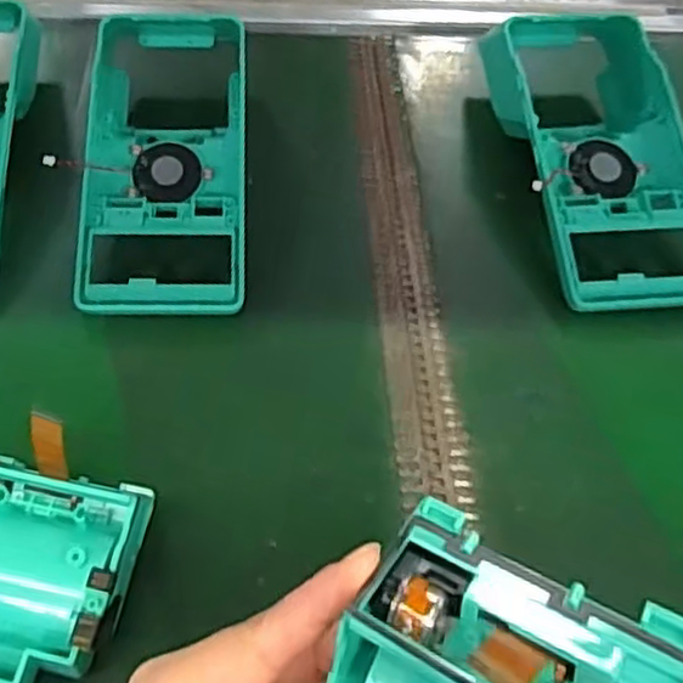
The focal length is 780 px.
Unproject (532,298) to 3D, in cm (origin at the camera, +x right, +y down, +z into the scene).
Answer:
(9.2, -2.4, 39.9)

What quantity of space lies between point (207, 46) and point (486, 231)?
0.197 metres

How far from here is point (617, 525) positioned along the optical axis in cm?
34.0

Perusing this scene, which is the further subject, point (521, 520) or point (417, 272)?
point (417, 272)

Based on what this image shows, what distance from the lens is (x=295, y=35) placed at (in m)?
0.495

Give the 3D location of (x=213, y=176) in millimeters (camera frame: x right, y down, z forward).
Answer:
(-67, -87, 393)

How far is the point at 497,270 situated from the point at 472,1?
225mm

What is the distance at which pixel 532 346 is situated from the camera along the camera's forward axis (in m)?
0.385

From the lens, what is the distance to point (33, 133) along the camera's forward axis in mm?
419

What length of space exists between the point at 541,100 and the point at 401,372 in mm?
225

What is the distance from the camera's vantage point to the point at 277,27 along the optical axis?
0.496m

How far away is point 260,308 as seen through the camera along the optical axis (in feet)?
1.238

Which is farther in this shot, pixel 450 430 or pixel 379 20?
pixel 379 20

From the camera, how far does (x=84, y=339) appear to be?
362mm

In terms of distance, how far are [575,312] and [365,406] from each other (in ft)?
0.387

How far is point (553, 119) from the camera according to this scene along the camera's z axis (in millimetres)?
476

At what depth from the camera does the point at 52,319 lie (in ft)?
1.208

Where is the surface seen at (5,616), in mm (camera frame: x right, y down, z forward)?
(-112, 89, 264)

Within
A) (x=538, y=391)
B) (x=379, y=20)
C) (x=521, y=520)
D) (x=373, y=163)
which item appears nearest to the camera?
(x=521, y=520)

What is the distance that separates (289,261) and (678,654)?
0.803 feet

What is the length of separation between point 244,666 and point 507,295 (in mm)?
236

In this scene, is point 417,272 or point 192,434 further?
point 417,272

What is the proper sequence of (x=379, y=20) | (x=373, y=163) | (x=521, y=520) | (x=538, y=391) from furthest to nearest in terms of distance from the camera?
1. (x=379, y=20)
2. (x=373, y=163)
3. (x=538, y=391)
4. (x=521, y=520)
